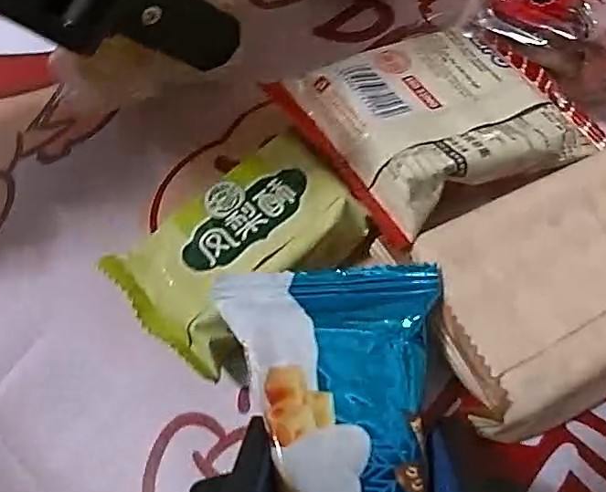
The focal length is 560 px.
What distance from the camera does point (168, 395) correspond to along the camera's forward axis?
0.456ft

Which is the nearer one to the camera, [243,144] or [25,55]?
[243,144]

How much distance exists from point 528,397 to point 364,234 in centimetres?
5.7

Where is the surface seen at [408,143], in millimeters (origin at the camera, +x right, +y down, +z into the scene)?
(27, -27, 144)

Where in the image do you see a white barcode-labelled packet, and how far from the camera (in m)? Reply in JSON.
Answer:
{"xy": [443, 116], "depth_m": 0.149}

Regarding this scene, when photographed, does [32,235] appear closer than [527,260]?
No

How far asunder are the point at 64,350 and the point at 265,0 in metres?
0.16

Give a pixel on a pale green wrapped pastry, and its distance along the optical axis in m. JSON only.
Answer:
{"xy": [251, 225], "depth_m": 0.141}

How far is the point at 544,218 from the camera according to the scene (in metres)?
0.13

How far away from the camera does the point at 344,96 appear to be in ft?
0.52

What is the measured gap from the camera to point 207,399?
13.7cm

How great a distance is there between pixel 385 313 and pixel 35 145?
0.15 metres

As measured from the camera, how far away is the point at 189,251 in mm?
140

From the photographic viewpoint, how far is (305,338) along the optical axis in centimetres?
11.3

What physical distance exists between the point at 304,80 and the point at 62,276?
9.6 cm

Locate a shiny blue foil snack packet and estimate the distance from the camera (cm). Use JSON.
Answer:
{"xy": [352, 417], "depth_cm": 10.5}

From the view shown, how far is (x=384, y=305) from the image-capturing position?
0.12 m

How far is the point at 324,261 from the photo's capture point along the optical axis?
13.9 cm

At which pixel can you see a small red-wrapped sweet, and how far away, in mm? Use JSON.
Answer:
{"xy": [539, 2], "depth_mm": 149}

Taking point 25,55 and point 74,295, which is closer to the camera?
point 74,295

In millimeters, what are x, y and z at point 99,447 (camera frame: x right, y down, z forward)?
(-55, 52, 135)
